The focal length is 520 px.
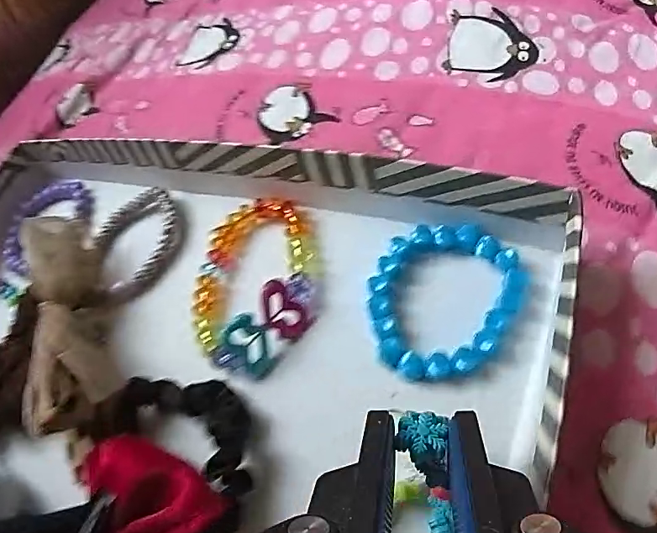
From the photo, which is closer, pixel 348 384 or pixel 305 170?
pixel 348 384

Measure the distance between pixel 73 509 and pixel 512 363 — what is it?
16.2cm

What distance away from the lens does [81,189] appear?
283mm

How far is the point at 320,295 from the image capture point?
0.204m

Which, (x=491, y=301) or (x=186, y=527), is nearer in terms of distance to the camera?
(x=186, y=527)

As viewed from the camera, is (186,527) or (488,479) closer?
(488,479)

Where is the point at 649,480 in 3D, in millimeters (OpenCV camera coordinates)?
(103, 70, 135)

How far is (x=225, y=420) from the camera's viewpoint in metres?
0.172

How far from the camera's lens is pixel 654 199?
191mm

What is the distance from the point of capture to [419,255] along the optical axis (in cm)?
20.1

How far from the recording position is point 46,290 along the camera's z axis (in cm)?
20.7

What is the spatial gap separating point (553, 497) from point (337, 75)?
240 mm

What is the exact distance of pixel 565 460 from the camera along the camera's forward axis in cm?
14.8

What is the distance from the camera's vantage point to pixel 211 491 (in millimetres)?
153

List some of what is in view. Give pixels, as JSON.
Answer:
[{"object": "multicoloured flower bracelet", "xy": [439, 530]}, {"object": "blue bead bracelet", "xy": [447, 301]}]

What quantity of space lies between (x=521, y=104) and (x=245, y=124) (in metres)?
0.150

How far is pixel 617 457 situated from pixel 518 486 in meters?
0.084

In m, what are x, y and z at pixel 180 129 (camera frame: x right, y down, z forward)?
(-0.092, -0.083, 0.300)
